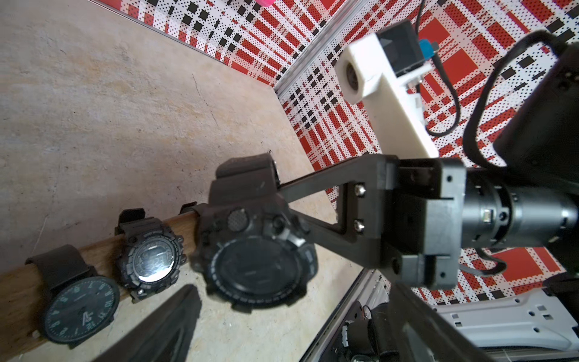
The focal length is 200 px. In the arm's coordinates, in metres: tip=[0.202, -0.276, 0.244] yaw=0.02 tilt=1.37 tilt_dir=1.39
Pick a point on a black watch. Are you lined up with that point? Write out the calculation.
Black watch: at (83, 294)
Where the gripper would land, going straight down: (292, 294)
Gap right in the picture ≈ -0.071 m
Gap up in the picture ≈ 0.016 m
Picture right, in the arm's axes = (cos(yaw), sin(yaw)) = (cos(0.02), sin(0.02)) = (1.000, 0.020)
Picture up, in the arm's axes = (-sin(yaw), cos(yaw)) = (-0.020, 1.000)
Move = gap right × picture right + gap up × picture up = -0.071 × (1.000, 0.020) + 0.016 × (-0.020, 1.000) = (-0.071, 0.015) m
Goal = tip + move = (0.202, -0.276) + (-0.071, 0.015) = (0.131, -0.261) m
Distance to move = √((-0.071)² + 0.015²) = 0.073 m
Lined up (within 0.02 m)? 0.073 ≥ 0.02, so no
